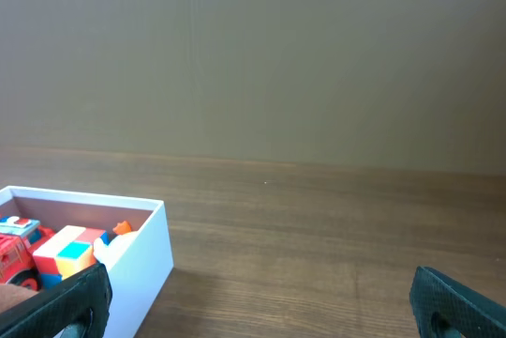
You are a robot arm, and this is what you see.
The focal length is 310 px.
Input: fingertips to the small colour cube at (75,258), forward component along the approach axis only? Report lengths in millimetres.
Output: 160 millimetres.
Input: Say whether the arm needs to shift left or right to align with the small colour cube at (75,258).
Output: Left.
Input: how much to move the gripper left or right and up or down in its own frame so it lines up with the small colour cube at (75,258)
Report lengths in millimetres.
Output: Left 186 millimetres, down 133 millimetres.
